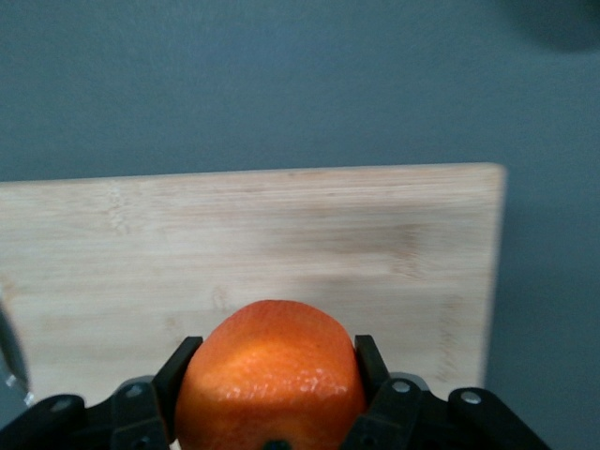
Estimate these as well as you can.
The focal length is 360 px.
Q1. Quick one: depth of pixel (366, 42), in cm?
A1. 21.3 cm

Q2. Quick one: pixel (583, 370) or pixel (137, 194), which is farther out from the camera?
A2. Pixel (583, 370)

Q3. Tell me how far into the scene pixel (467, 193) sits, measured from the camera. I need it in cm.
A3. 22.3 cm

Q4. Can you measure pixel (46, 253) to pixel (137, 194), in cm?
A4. 7.6 cm

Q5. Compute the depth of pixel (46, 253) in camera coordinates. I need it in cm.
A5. 23.6 cm

